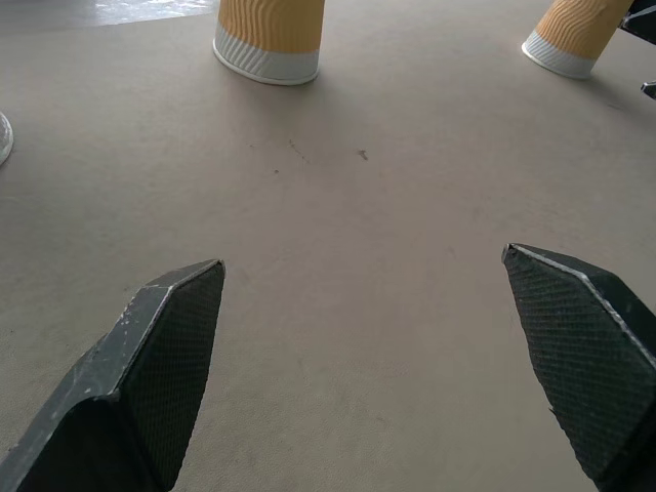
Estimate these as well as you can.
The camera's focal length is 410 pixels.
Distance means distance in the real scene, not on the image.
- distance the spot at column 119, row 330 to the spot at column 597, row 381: 8.0 centimetres.
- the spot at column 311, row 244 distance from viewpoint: 16.9 centimetres.
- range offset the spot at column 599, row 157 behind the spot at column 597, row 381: 22.2 centimetres.
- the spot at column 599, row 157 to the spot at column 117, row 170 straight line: 31.0 centimetres.
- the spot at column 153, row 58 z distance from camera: 23.5 centimetres.
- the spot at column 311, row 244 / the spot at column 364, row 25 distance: 27.1 centimetres.
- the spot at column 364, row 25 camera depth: 35.3 centimetres.
